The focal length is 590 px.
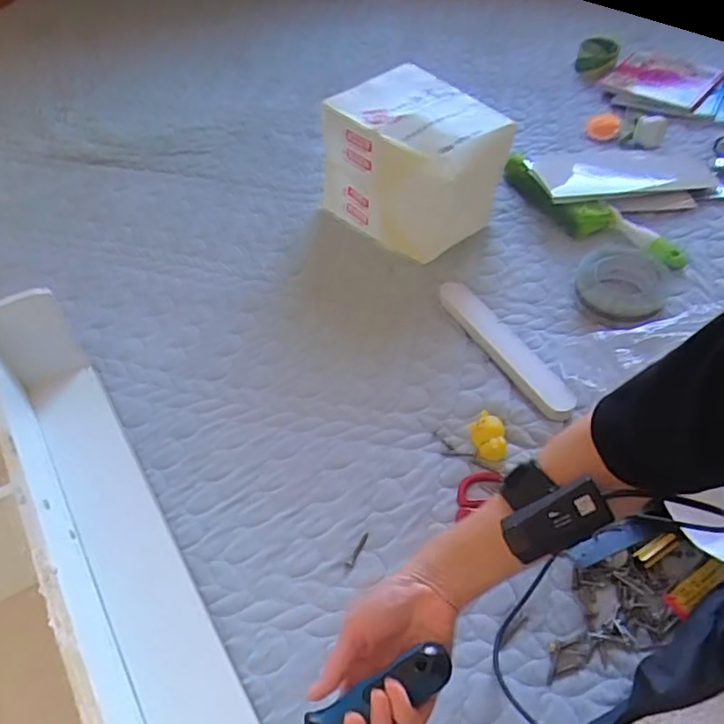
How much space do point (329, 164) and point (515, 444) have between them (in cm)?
52.6

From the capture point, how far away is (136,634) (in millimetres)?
547

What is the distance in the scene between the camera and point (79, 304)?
2.669 ft

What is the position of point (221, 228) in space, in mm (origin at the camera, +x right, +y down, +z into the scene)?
(-229, -218, 961)

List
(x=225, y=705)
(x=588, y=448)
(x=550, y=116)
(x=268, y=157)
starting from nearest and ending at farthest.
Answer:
(x=588, y=448) → (x=225, y=705) → (x=268, y=157) → (x=550, y=116)

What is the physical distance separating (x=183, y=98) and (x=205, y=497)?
787mm

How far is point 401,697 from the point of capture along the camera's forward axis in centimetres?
39.5

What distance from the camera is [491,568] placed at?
1.415 feet

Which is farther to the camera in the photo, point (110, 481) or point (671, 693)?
point (110, 481)

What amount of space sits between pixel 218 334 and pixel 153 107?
1.966 ft

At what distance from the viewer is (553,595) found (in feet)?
1.885

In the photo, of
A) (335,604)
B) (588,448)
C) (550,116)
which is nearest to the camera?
(588,448)

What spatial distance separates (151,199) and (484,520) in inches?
32.30

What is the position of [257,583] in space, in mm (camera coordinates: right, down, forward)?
(-104, 221, 586)

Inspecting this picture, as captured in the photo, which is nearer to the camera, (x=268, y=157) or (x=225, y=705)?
(x=225, y=705)

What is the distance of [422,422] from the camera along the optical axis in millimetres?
711

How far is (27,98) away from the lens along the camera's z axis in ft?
3.849

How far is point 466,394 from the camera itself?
28.56 inches

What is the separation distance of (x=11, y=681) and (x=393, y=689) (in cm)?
35.9

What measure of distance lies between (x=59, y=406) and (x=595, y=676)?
64.3 cm

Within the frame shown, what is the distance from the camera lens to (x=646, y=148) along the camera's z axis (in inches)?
41.97

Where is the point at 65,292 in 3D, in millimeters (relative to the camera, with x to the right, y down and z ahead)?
(-418, -98, 827)

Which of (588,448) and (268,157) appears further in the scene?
(268,157)
